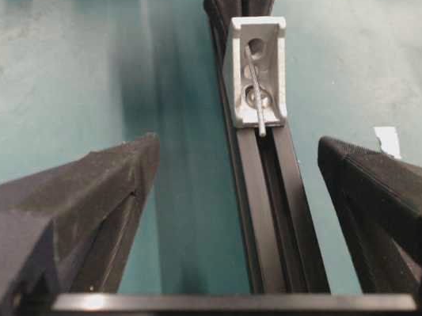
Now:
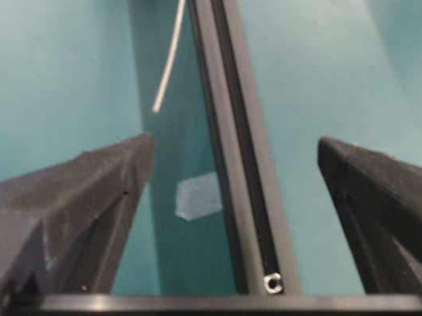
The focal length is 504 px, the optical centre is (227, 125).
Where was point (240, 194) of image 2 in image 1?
out of view
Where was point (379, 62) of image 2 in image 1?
out of view
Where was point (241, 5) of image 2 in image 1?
[305, 192]
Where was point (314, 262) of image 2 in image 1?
out of view
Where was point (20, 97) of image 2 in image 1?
out of view
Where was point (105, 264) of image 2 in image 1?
on the gripper
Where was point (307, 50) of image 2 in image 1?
hidden
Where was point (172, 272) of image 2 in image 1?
out of view
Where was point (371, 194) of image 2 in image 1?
on the gripper
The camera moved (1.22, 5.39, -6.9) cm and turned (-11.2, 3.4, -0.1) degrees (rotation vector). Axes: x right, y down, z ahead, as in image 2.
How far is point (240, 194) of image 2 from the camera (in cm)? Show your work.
Same point in image 1: out of view, so can't triangulate
Depth by eye ≈ 19.5 cm
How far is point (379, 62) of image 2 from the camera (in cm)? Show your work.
Same point in image 1: out of view, so can't triangulate
Depth by eye ≈ 28.3 cm
